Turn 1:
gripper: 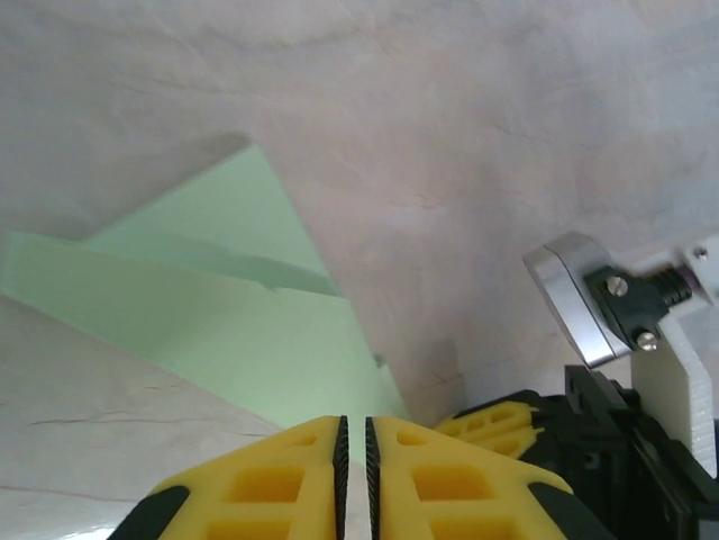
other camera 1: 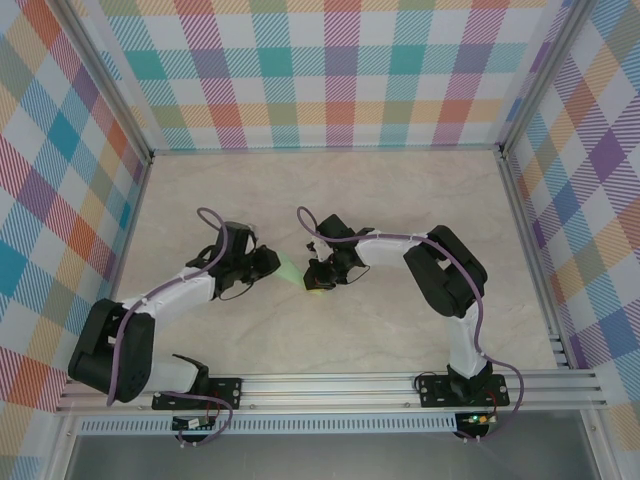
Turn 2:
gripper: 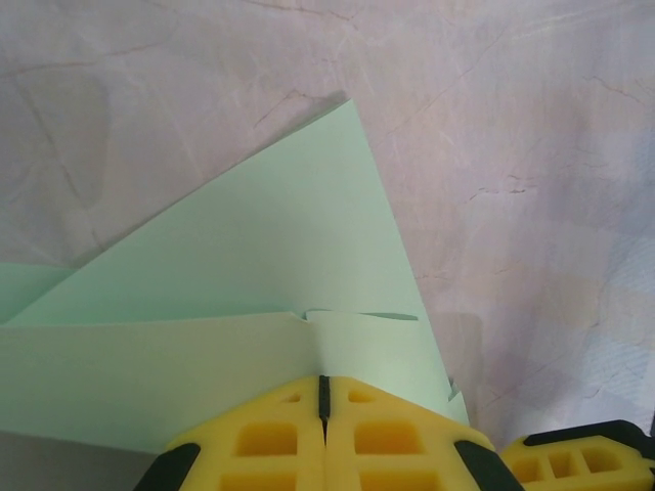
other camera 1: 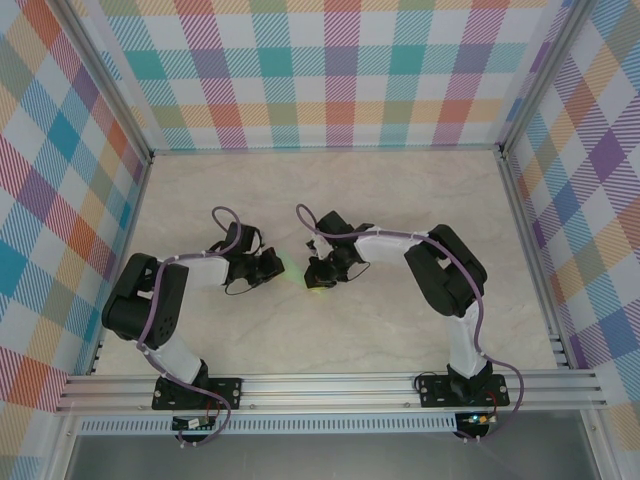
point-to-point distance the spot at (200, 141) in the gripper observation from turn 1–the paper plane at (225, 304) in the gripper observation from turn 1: 51 mm.
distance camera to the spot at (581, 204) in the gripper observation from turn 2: 168 mm.
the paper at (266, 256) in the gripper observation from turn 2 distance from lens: 78 mm.
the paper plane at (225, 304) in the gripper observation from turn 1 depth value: 140 mm.
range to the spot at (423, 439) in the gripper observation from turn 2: 64 mm.
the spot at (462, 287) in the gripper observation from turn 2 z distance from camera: 124 mm.
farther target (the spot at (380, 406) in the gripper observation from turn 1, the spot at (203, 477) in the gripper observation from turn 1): The spot at (380, 406) in the gripper observation from turn 1.
